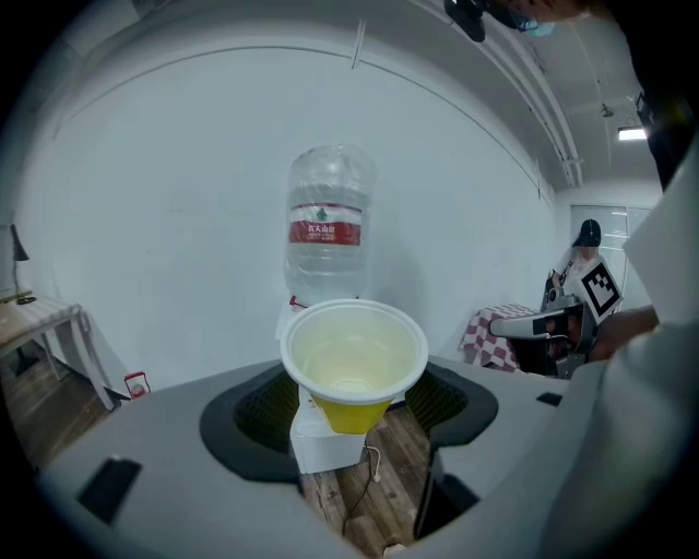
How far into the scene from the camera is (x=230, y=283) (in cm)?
53.7

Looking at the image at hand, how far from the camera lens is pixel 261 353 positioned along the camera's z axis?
62.3cm

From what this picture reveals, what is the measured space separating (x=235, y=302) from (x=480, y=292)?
1.373m

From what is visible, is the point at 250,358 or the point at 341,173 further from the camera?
the point at 250,358

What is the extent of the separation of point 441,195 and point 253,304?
0.996 meters

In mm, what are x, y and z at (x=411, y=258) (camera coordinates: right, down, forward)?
(286, -98, 738)

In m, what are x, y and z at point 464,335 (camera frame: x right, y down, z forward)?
(0.799, 0.394, 0.981)

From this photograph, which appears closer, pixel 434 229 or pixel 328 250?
pixel 328 250

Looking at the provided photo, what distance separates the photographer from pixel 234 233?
0.510 metres

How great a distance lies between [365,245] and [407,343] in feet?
1.332

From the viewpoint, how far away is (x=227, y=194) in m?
0.474

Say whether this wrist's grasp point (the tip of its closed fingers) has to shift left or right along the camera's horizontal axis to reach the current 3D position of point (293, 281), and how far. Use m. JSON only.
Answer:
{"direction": "left", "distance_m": 0.157}

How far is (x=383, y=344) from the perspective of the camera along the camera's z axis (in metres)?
0.085

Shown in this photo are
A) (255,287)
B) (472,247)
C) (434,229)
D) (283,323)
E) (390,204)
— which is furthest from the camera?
(472,247)

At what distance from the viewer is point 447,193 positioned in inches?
28.84

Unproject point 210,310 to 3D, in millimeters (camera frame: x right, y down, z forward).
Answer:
(-543, 122, 524)

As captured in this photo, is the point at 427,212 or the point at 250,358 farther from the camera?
the point at 427,212

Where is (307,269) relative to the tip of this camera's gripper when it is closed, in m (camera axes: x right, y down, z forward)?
(-0.113, -0.079, 0.291)

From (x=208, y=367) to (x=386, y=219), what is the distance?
3.389 ft

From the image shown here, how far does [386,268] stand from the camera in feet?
2.340

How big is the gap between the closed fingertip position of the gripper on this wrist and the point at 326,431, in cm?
58.5

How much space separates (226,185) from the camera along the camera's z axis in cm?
46.4

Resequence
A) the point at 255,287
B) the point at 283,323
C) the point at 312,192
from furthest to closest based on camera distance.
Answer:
the point at 255,287 → the point at 283,323 → the point at 312,192

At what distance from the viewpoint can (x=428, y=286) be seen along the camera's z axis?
31.45 inches

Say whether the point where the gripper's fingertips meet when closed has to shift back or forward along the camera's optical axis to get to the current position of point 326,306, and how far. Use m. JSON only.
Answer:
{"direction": "back", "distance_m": 0.020}

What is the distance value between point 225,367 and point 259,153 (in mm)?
896

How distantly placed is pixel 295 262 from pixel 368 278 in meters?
0.368
